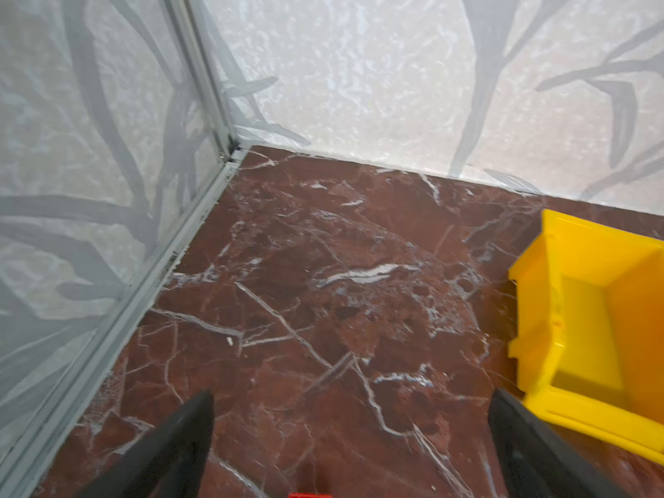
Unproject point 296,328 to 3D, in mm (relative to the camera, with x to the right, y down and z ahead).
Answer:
(-36, 77, 297)

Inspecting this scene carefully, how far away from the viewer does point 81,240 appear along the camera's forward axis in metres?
0.319

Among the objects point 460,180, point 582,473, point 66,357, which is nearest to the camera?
point 582,473

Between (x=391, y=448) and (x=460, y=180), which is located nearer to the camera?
(x=391, y=448)

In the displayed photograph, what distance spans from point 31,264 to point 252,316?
20.4 centimetres

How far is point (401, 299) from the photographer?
312 millimetres

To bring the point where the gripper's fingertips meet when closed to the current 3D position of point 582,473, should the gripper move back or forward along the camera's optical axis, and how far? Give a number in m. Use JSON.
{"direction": "back", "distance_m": 0.037}

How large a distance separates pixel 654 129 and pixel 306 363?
0.503 metres

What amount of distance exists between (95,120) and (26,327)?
201mm

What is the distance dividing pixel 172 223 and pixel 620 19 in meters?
0.596

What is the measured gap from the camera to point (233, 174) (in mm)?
429

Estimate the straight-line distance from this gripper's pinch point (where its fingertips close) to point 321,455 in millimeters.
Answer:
180

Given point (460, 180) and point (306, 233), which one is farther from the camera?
point (460, 180)

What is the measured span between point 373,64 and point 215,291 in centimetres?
33.1

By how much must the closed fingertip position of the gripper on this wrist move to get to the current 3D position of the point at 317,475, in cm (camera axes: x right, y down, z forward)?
(-1.7, 12.1, 13.5)

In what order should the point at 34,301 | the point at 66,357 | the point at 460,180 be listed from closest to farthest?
the point at 34,301
the point at 66,357
the point at 460,180

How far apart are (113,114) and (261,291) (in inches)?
9.65

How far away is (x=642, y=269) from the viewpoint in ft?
0.853

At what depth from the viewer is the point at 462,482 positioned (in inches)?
8.72

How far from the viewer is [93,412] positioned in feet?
0.851

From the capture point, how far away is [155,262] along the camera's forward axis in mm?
406

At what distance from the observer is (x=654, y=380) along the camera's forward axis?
21.9cm

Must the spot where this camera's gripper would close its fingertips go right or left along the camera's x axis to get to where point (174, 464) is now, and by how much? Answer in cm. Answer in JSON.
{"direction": "left", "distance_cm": 4.8}

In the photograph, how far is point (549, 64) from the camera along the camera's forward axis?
0.312 metres

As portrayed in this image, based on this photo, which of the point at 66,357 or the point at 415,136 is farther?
the point at 415,136

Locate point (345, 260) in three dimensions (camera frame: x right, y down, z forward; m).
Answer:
(0.018, 0.013, 0.342)

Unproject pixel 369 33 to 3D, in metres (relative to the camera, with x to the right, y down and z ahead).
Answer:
(0.047, -0.248, 0.341)
